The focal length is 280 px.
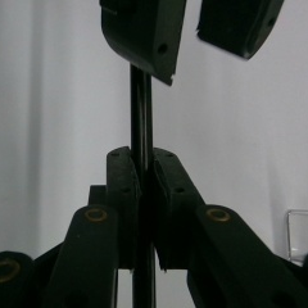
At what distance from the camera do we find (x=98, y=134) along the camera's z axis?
187 mm

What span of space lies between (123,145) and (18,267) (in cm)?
14.7

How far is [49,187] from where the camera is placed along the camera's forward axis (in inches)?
6.47

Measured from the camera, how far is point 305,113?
1.034ft

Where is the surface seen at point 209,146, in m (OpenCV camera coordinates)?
(0.045, -0.006, 0.238)

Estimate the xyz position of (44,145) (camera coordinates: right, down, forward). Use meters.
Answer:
(-0.069, -0.005, 0.166)

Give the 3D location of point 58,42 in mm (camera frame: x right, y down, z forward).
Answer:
(-64, -75, 180)

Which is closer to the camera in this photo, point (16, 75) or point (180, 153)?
point (16, 75)

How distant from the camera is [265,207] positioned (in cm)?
26.2

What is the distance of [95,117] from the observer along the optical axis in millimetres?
188

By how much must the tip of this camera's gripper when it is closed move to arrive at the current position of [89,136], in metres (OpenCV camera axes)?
(-0.036, -0.020, 0.071)

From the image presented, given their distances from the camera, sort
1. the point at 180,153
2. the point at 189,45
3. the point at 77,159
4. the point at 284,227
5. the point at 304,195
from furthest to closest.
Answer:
the point at 304,195 → the point at 284,227 → the point at 189,45 → the point at 180,153 → the point at 77,159

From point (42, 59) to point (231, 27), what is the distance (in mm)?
128

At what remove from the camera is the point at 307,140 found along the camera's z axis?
1.014ft

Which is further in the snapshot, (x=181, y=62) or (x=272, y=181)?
(x=272, y=181)

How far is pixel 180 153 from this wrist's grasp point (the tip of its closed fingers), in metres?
0.112

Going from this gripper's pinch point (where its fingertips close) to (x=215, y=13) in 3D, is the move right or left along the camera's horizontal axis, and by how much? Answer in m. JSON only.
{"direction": "right", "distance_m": 0.027}

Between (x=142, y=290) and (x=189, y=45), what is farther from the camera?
(x=189, y=45)

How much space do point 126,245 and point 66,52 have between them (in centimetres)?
15.5

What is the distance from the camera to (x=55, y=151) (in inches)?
6.67

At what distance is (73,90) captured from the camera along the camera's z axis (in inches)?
7.14

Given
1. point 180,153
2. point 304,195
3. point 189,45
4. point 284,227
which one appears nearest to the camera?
point 180,153

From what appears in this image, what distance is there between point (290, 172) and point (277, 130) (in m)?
0.043

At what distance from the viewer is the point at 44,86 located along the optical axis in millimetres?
171

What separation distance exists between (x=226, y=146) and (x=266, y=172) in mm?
51

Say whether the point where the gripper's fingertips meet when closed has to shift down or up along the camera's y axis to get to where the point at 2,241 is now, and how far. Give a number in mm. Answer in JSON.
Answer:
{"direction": "down", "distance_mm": 41}

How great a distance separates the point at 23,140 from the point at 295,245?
0.244 meters
